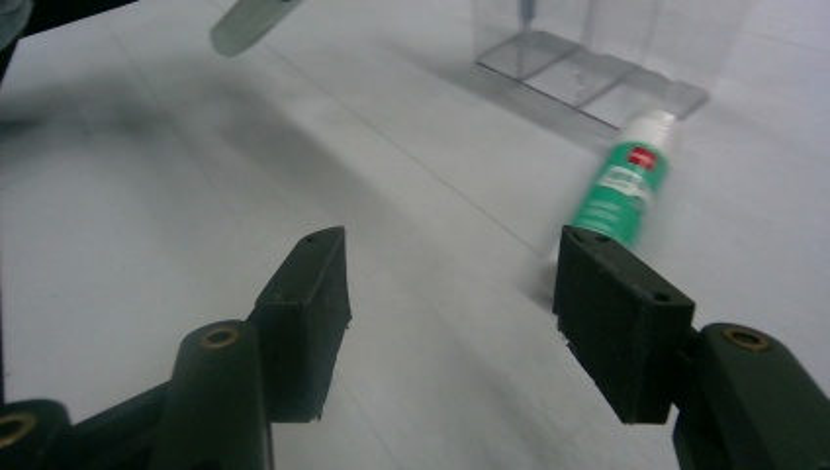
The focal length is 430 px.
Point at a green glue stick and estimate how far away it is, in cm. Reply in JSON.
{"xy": [617, 202], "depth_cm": 15.6}
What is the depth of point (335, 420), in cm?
14.5
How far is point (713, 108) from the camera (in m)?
0.218
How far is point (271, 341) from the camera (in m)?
0.070
